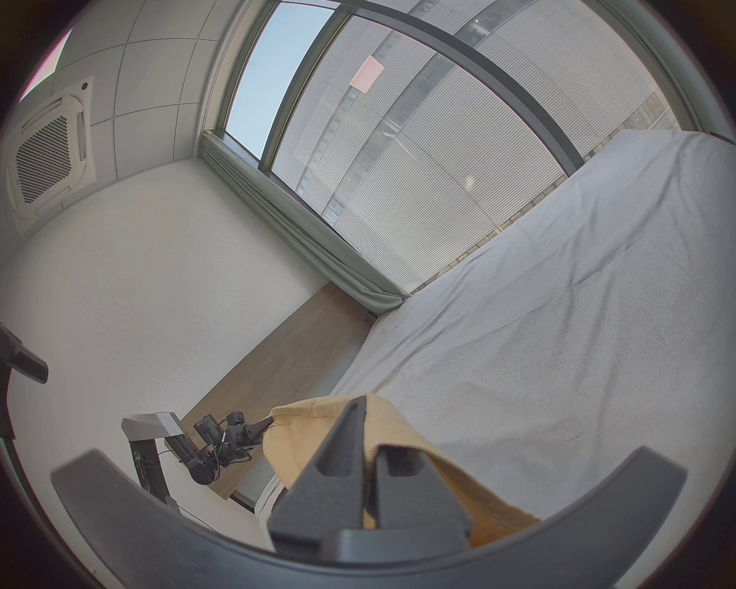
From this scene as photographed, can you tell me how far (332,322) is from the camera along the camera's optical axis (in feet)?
4.418

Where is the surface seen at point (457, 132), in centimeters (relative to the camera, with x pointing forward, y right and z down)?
(81.6, 48.7, -86.5)

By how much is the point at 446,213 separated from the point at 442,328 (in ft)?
2.534

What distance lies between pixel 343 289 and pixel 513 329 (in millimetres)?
1159

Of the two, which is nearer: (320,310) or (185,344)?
(185,344)

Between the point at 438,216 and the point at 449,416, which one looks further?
the point at 438,216

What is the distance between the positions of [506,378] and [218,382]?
1.162 m

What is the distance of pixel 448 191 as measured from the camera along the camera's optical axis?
1.020m

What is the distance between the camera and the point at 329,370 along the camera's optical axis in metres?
1.156

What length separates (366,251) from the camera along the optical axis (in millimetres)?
1486

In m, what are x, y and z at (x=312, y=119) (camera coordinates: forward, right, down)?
(1.085, -0.373, -1.235)

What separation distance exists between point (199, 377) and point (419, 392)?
102.7cm

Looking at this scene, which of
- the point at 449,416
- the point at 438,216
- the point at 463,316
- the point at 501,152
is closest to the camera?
the point at 449,416

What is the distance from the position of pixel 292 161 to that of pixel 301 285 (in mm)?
995

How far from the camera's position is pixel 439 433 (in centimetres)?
33.5

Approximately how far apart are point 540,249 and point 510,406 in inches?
20.05

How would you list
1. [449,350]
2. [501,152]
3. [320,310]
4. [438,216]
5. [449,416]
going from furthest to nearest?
[320,310] > [438,216] > [501,152] > [449,350] > [449,416]

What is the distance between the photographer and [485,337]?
46.2 cm

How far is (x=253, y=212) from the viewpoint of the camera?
4.833ft

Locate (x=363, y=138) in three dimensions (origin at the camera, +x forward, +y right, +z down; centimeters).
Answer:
(105.0, -1.8, -98.4)

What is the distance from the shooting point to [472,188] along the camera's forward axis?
37.31 inches

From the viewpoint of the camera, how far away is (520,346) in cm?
34.3

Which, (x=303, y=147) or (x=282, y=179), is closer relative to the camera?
(x=303, y=147)
